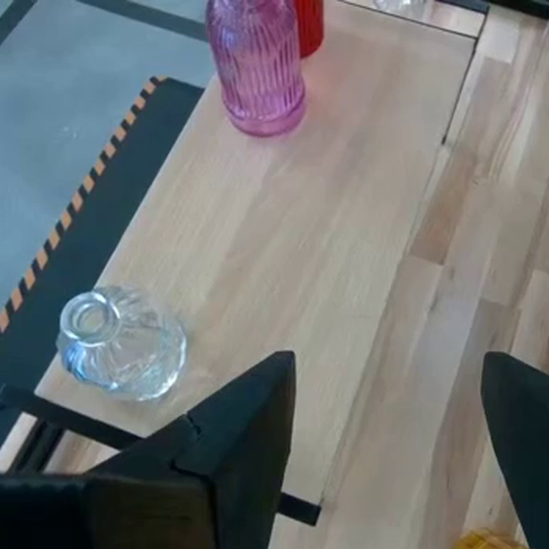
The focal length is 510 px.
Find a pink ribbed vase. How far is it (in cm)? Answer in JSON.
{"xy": [250, 24], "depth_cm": 31.6}
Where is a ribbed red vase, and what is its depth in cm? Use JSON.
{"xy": [312, 30], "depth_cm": 41.0}
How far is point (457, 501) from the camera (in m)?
0.446
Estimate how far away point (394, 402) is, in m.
0.475
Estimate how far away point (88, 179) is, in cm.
148.0
